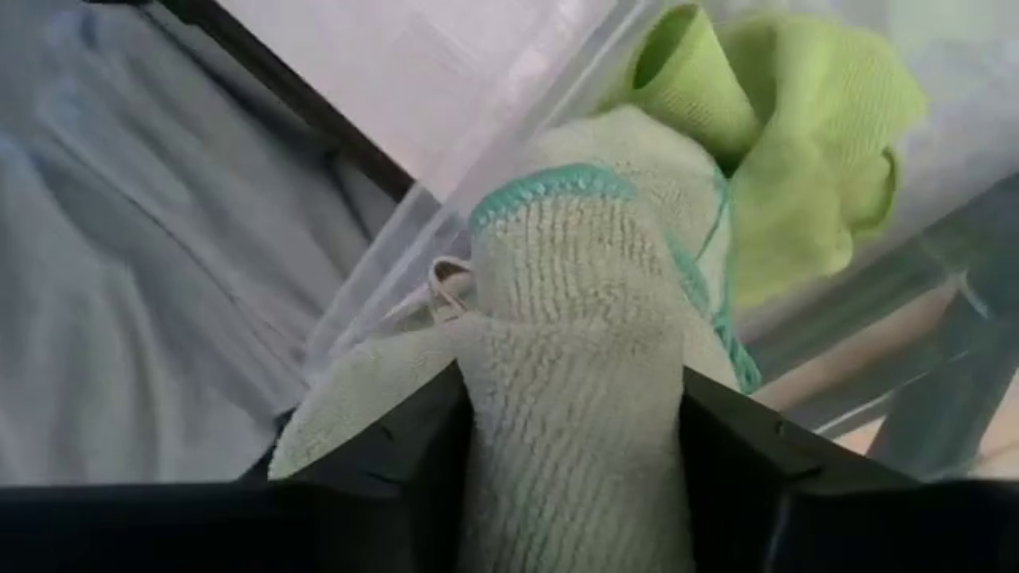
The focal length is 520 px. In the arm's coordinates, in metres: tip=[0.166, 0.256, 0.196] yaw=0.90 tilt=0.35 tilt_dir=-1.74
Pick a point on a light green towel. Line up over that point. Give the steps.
Light green towel: at (581, 317)
Spot straight below the gripper: (568, 377)
Gap right in the image ≈ 0.005 m
Gap up in the image ≈ 0.024 m
Image right, in the arm's axes = (cos(yaw), sin(yaw)) = (cos(0.90), sin(0.90)) = (0.622, 0.783)
Image up, in the arm's axes = (-sin(yaw), cos(yaw)) = (-0.783, 0.622)
Move = gap right * image right + gap up * image up = 0.005 * (0.622, 0.783) + 0.024 * (-0.783, 0.622) = (-0.016, 0.019) m
New position = tip + move = (0.166, 0.256) + (-0.016, 0.019) = (0.150, 0.275) m
Length of the move = sqrt((-0.016)^2 + 0.019^2) = 0.025 m
Lined up before moving (within 0.02 m)? 0.025 >= 0.02, so no
